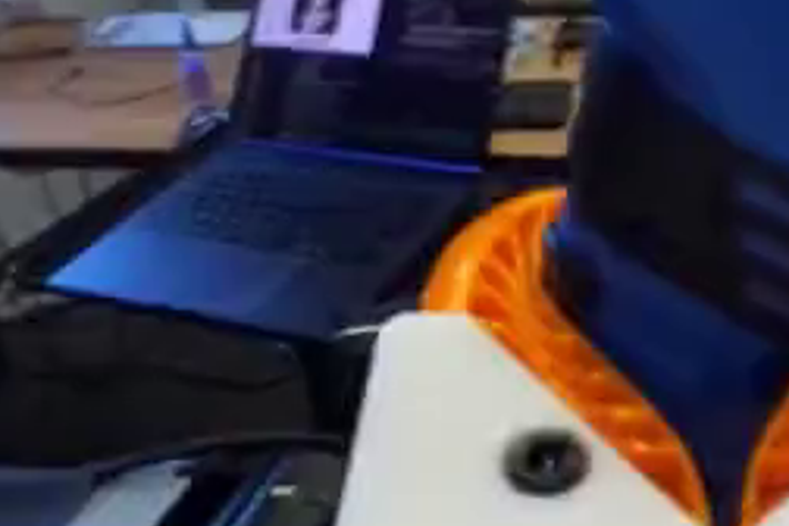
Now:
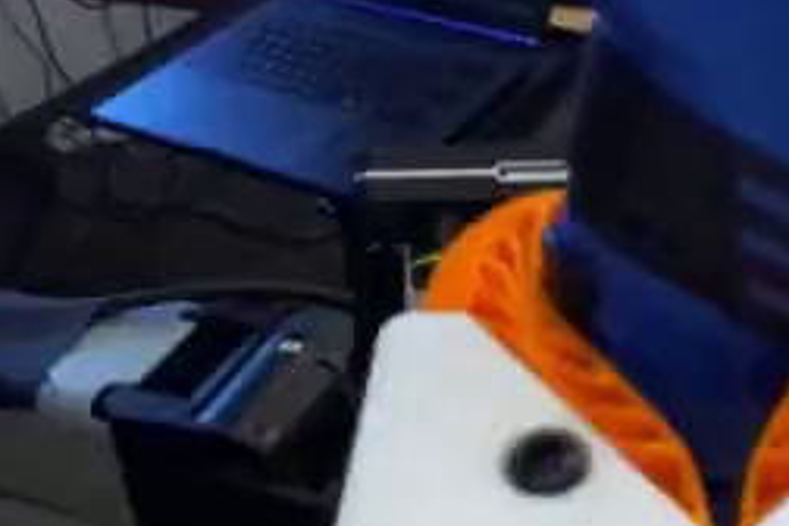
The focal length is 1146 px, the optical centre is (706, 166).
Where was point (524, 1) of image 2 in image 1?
[463, 131]
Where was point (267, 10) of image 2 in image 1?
[213, 164]
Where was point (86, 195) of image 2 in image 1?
[36, 364]
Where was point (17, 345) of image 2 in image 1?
[24, 518]
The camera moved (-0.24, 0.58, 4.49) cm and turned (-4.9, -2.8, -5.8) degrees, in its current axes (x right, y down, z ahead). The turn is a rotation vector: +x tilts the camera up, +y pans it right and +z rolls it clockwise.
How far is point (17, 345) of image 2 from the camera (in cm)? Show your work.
In image 1: (24, 518)
Lens distortion: small
Without the rotation = (24, 518) rotated by (4.9, 2.8, 5.8) degrees = (84, 341)
Shift in x = 84 - 17 = 67 px
Pixels from centre = 84 - 706 = -622 px
Depth = (focal length × move right - pixels from centre × move ahead) / shift = (1146 × (-0.24) - (-622) × 4.49) / 67 = (-275.04 - (-2792.78)) / 67 = 2517.74 / 67 = 37.6 cm
